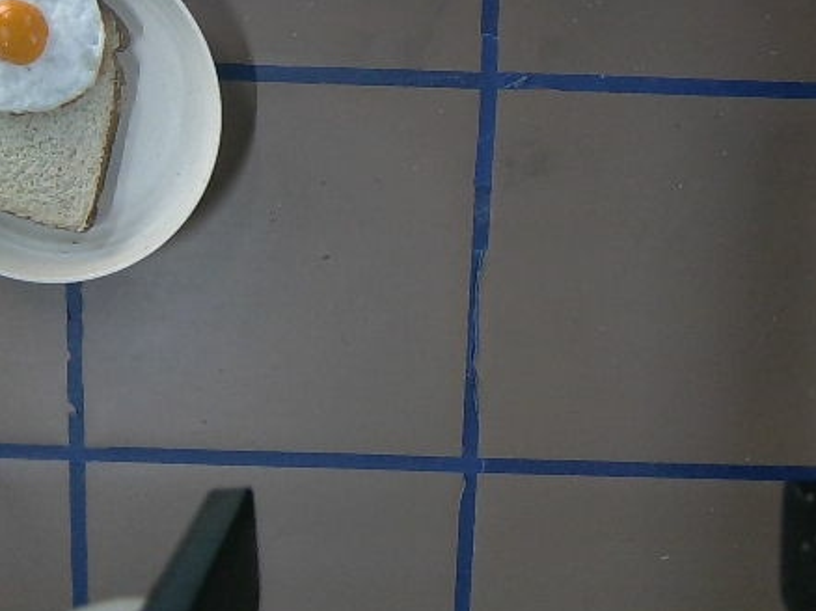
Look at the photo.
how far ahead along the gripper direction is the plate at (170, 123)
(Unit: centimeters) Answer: 35 cm
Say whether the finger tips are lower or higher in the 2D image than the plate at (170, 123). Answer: Lower
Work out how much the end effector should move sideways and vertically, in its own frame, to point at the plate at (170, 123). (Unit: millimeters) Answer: Left: 176 mm, then up: 58 mm
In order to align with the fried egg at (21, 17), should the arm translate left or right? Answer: Left
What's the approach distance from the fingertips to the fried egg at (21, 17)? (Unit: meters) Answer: 0.33 m
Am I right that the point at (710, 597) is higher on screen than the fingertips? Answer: No
